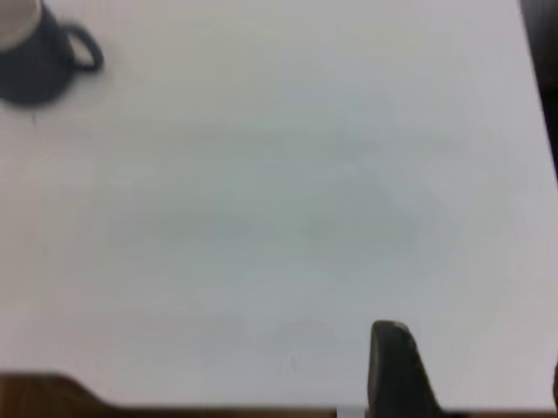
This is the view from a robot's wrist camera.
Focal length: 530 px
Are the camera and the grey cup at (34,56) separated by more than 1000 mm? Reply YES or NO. NO.
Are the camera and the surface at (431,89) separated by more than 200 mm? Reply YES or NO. YES.
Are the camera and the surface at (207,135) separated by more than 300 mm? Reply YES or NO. YES.
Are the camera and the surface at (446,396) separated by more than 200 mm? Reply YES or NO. YES.
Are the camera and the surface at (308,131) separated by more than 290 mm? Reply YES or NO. YES.
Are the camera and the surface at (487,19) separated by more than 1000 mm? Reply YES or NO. NO.
